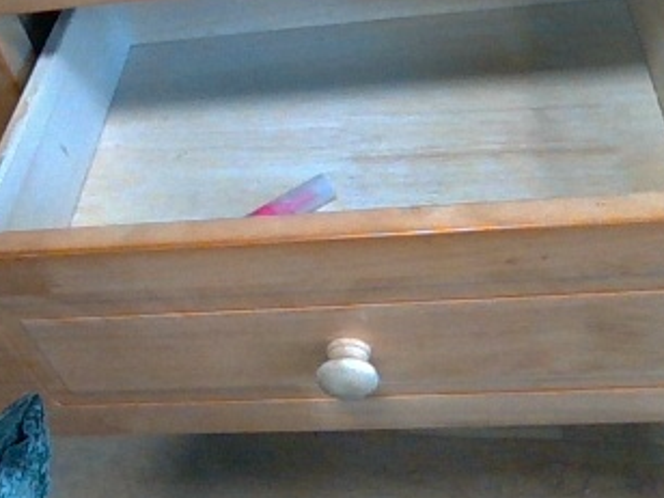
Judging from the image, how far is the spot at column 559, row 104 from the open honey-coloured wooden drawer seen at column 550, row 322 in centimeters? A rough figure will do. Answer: Around 19 cm
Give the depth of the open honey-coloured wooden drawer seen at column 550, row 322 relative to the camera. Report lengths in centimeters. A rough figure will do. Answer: Around 33 cm
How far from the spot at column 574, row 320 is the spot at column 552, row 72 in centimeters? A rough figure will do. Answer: Around 22 cm
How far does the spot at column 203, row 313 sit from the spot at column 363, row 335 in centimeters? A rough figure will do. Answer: Around 6 cm
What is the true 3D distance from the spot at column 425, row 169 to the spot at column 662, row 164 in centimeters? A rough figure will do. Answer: Around 12 cm
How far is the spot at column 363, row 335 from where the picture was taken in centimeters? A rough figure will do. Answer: Around 35 cm
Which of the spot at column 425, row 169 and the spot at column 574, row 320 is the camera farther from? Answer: The spot at column 425, row 169
